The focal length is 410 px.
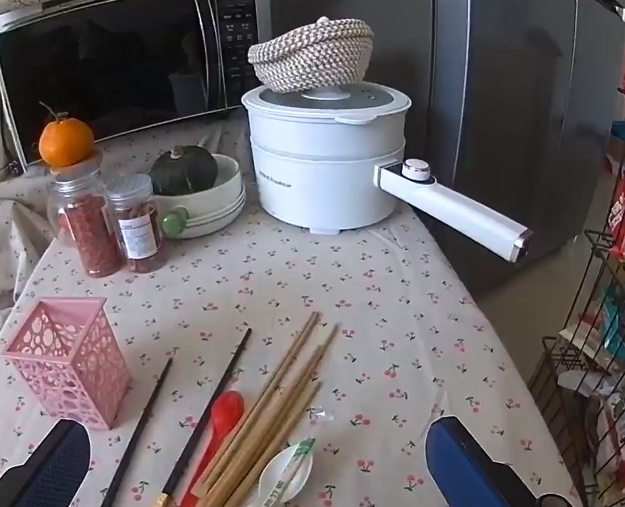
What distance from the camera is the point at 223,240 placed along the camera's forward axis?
0.555m

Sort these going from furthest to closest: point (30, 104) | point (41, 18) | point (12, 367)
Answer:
point (30, 104) → point (41, 18) → point (12, 367)

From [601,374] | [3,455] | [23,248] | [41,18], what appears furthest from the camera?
[23,248]

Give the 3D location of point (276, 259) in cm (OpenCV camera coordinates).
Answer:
(-4.7, 0.8, 52.1)

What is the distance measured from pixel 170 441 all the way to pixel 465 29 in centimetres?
63.7

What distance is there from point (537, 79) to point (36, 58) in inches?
34.09

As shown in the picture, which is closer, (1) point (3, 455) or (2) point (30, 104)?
(1) point (3, 455)

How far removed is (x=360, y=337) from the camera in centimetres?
41.1

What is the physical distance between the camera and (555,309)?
2.962ft

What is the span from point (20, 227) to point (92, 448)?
478mm

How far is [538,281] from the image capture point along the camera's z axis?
984mm

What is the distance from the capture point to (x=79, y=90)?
1.769 ft

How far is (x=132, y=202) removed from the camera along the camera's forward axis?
1.439ft

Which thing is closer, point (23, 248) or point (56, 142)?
point (56, 142)

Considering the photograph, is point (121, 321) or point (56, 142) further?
point (56, 142)

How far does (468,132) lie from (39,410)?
687 millimetres

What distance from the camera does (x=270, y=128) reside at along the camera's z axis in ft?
1.627

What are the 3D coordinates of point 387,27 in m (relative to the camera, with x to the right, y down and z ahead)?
(0.142, -0.400, 0.628)

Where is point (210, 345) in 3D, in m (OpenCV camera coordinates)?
(-0.104, 0.094, 0.397)

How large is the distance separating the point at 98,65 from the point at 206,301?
433 millimetres

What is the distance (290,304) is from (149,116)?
43.0 centimetres

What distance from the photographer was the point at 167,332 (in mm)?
409

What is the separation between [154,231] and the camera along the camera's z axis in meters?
0.476
